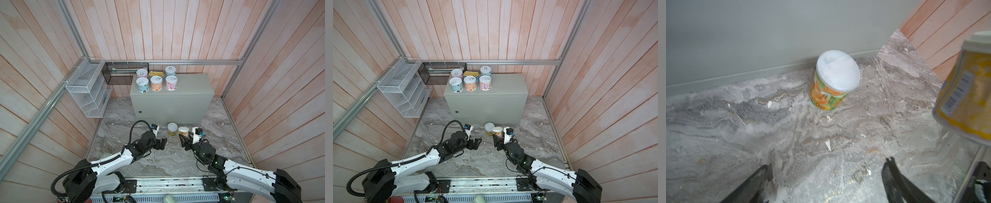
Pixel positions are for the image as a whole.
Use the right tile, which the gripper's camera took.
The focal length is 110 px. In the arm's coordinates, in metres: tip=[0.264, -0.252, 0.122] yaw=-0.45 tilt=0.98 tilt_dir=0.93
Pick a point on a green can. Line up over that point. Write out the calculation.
Green can: at (833, 84)
Spot straight below the gripper: (804, 170)
Offset right in the image ~ 0.021 m
Offset up in the image ~ 0.103 m
Image right, in the arm's axes = (cos(yaw), sin(yaw)) = (cos(-0.45), sin(-0.45)) = (0.900, -0.435)
Image up, in the arm's axes = (-sin(yaw), cos(yaw)) = (0.435, 0.900)
Move = offset right * image right + offset up * image up = 0.021 * (0.900, -0.435) + 0.103 * (0.435, 0.900) = (0.064, 0.084) m
Target = tip + move = (0.264, -0.252) + (0.064, 0.084) = (0.328, -0.168) m
Length of the move = sqrt(0.064**2 + 0.084**2) = 0.106 m
Lined up already (within 0.02 m)? 0.106 >= 0.02, so no
